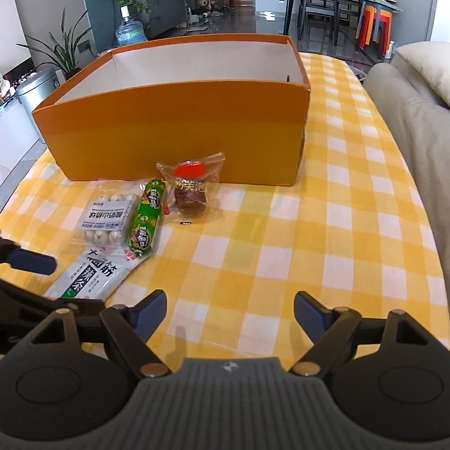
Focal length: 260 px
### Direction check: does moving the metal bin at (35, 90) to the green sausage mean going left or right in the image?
right

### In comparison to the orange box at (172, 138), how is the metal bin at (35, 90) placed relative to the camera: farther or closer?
farther

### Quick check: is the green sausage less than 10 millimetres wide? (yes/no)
no

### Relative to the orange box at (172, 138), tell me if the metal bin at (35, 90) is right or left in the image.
left

